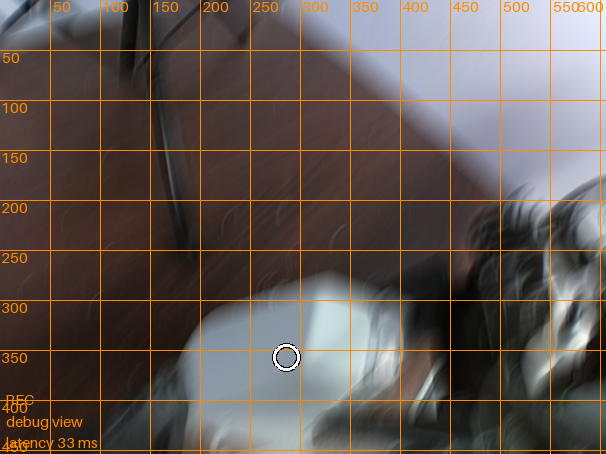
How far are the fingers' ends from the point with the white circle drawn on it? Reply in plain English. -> approx 1.9 in
